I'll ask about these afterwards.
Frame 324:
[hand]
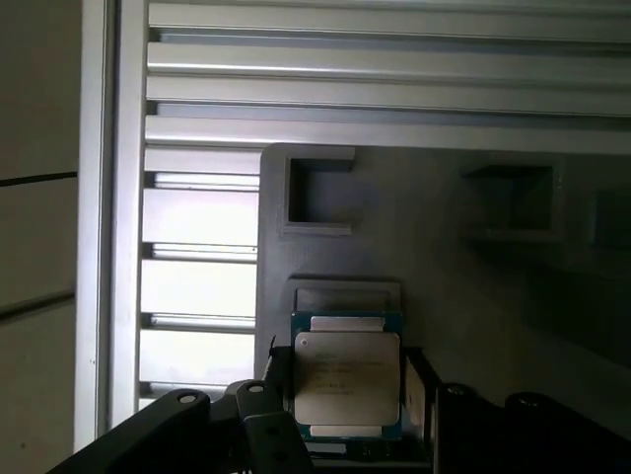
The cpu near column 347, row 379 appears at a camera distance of 15.3 cm.
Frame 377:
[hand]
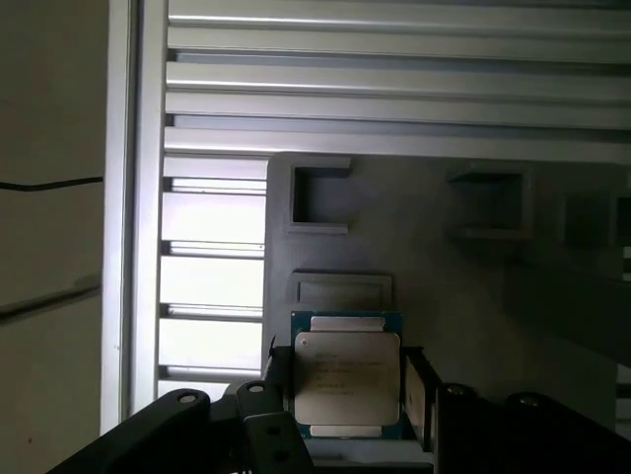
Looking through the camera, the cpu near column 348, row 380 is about 15.3 cm away.
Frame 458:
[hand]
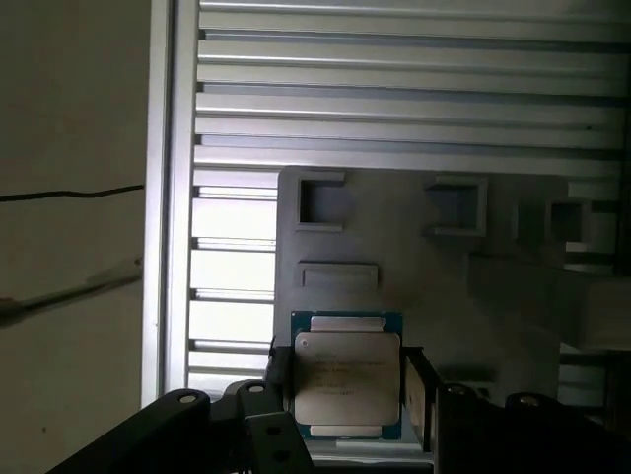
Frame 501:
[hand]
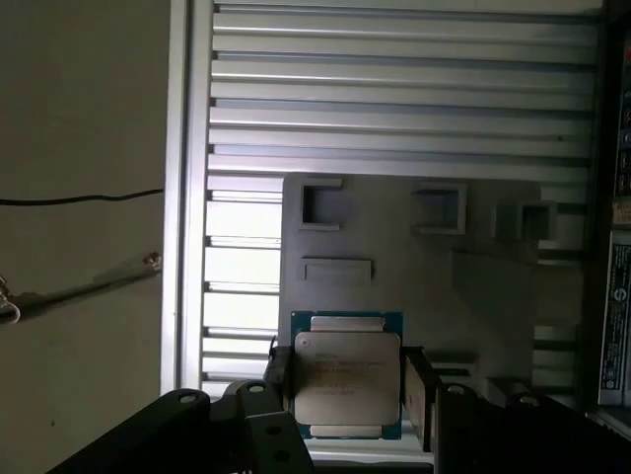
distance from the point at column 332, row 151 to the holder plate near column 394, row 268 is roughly 11.2 cm
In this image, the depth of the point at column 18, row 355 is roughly 118.7 cm.
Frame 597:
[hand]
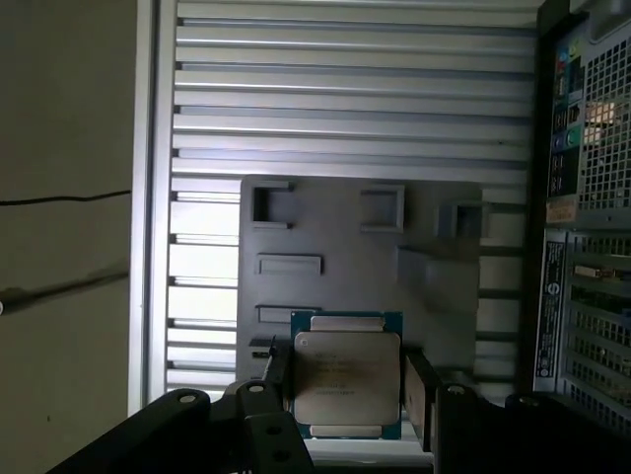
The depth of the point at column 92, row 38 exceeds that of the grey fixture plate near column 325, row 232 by 82.5 cm.
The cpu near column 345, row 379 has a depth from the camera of 15.6 cm.
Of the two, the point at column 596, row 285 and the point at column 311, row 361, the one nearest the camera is the point at column 311, row 361.
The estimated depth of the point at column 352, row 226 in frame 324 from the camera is 20.8 cm.
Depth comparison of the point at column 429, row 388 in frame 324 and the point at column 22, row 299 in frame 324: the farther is the point at column 22, row 299 in frame 324.
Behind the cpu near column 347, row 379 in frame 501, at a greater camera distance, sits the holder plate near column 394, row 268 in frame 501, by 17.3 cm.
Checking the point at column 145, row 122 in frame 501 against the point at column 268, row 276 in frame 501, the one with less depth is the point at column 268, row 276 in frame 501.
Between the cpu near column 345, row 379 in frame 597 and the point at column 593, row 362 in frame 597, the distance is 24.6 cm.
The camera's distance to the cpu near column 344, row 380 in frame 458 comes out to 15.5 cm.
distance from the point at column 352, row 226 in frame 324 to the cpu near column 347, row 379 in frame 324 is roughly 8.4 cm
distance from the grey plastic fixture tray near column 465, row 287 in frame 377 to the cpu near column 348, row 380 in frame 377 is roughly 11.5 cm
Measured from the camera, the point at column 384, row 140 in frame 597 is 35.4 cm away.
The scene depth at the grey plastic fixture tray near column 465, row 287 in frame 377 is 23.5 cm.
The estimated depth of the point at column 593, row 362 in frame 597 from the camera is 29.4 cm.
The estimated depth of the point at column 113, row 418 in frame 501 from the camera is 119.7 cm.
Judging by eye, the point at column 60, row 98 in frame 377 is 106.0 cm from the camera.
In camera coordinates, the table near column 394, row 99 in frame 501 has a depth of 33.0 cm.
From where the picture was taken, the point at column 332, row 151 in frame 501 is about 33.2 cm away.
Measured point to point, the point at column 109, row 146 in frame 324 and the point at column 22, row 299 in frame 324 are 110.3 cm apart.
